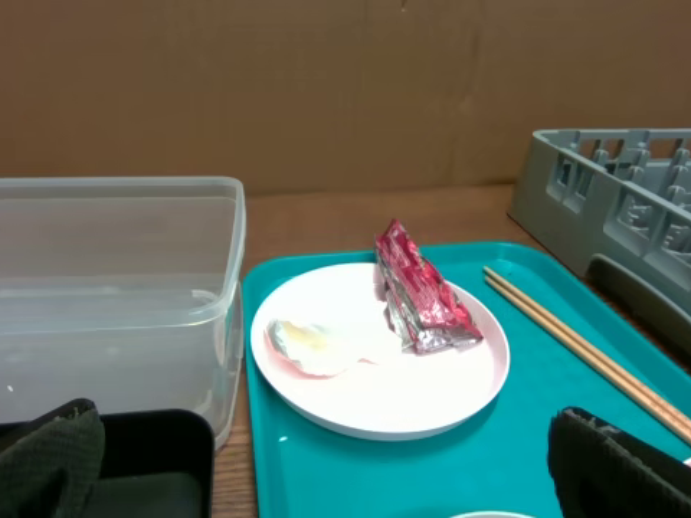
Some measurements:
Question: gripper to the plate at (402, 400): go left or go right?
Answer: Right

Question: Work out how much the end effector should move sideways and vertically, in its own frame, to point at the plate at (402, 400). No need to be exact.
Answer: Right 2 inches and down 6 inches

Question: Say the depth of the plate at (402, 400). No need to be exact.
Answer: 12 inches

